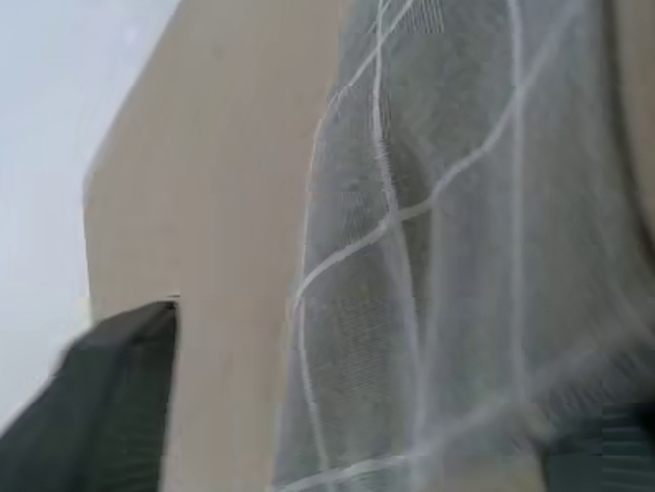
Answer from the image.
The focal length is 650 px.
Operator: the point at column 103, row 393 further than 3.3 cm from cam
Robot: yes
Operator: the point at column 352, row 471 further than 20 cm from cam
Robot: no
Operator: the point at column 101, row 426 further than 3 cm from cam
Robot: yes
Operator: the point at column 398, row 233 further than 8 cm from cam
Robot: yes
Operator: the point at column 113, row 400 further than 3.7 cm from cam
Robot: yes
